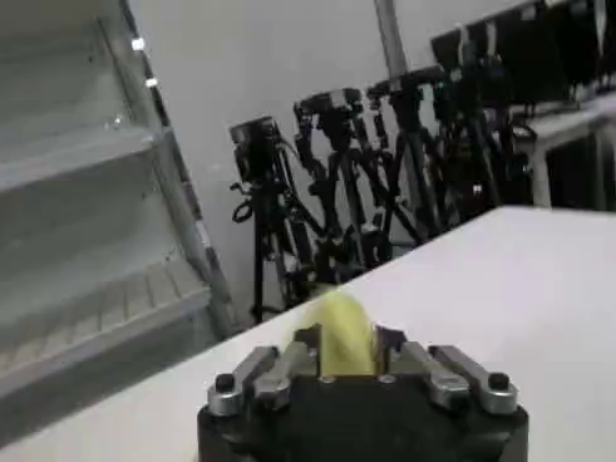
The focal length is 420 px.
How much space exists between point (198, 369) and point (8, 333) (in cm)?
81.8

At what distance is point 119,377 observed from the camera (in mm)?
1228

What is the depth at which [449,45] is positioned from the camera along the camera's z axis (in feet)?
5.824

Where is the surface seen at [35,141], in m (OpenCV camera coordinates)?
(-0.747, -0.246, 1.161)

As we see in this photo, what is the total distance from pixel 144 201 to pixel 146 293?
32.2 cm

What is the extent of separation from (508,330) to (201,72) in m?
1.370

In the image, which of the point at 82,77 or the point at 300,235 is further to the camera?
the point at 82,77

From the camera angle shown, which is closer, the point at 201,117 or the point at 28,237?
the point at 28,237

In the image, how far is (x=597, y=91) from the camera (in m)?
1.887

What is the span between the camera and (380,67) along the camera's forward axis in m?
1.795

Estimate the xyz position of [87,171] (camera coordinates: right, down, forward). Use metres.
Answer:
(-0.613, -0.165, 1.171)

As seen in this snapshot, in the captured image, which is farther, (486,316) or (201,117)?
(201,117)

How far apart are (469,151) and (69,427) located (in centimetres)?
139.0

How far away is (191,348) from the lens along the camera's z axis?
1288mm

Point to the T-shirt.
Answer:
(341, 337)

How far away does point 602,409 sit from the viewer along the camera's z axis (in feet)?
0.922

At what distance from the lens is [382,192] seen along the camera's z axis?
138.0 centimetres

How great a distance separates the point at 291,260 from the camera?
3.773 feet
